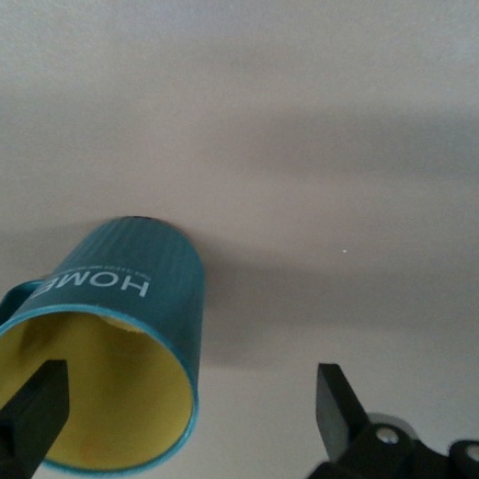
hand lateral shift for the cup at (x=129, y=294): left: 1 in
